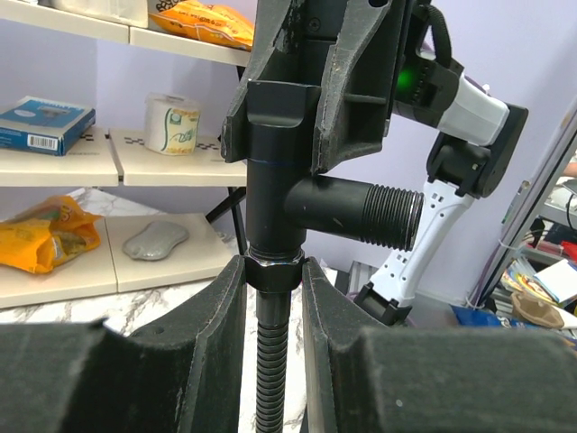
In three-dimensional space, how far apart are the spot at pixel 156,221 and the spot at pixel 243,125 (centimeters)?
73.9 centimeters.
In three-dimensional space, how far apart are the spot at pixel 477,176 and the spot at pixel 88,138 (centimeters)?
64.5 centimeters.
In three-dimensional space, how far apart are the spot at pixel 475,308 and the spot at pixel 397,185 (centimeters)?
34.2 centimeters.
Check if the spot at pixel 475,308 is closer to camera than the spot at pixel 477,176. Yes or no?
No.
